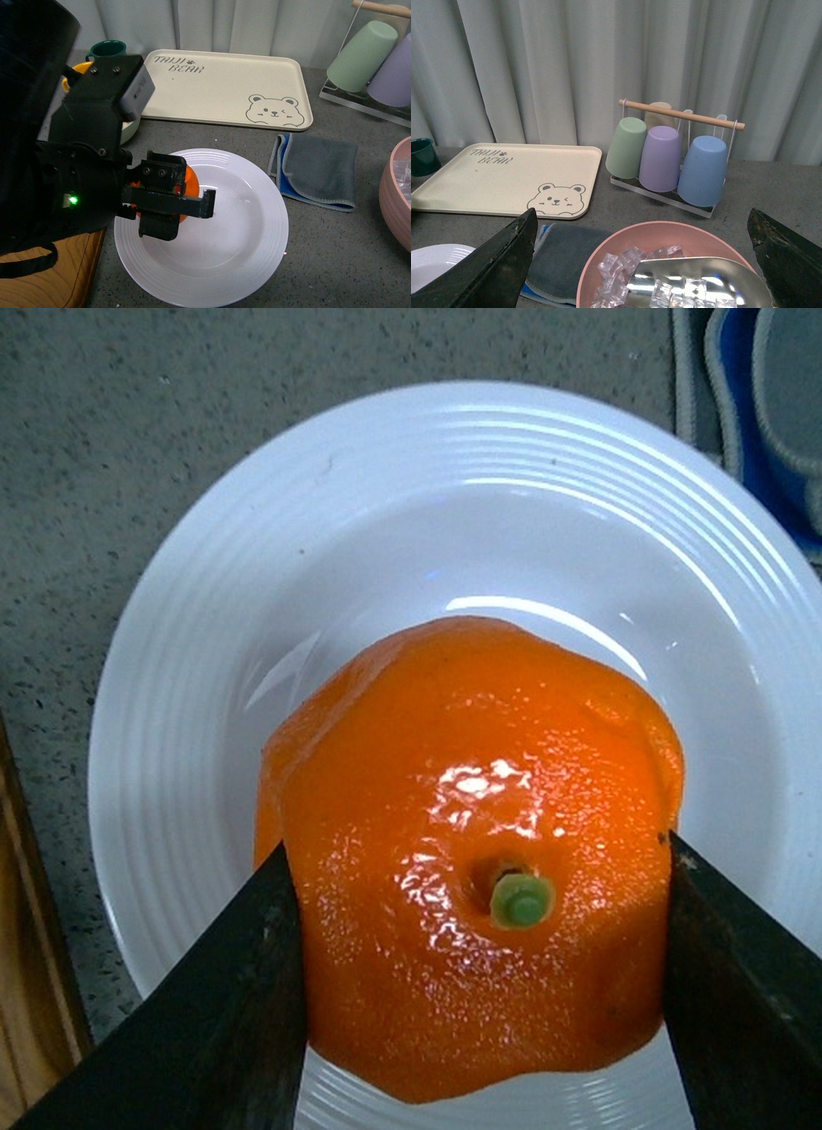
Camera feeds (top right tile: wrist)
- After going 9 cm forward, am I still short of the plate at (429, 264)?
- yep
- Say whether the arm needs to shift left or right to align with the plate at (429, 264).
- left
